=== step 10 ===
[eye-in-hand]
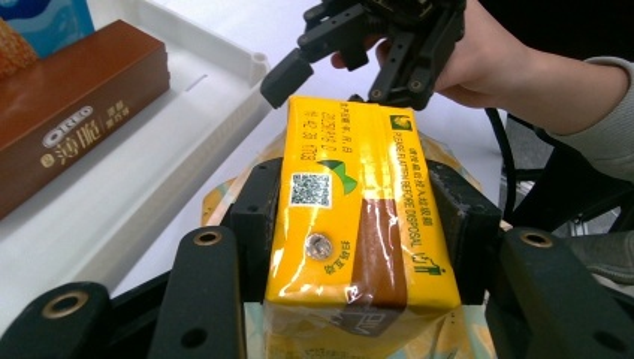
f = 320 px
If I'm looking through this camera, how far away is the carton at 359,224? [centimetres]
8.0 centimeters
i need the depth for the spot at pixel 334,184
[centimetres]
8.7 centimeters
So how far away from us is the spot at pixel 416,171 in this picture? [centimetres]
9.3 centimeters
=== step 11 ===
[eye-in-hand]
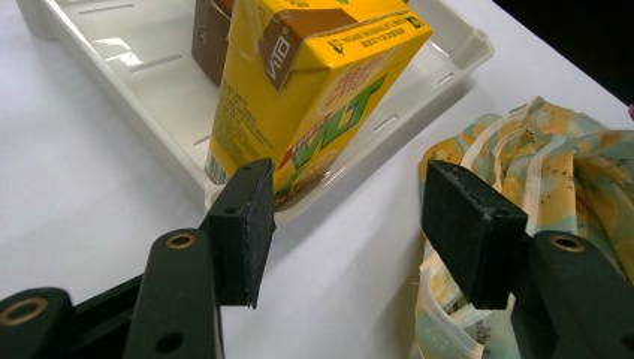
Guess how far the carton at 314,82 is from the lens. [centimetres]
9.5 centimeters
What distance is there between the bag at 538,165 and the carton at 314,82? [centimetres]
15.2 centimeters
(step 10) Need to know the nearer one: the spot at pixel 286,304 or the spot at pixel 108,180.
The spot at pixel 286,304
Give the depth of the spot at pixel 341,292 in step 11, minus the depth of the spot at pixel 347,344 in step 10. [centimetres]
8.1 centimeters
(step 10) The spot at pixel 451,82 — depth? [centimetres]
22.4 centimeters
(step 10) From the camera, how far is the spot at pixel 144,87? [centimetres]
28.8 centimeters
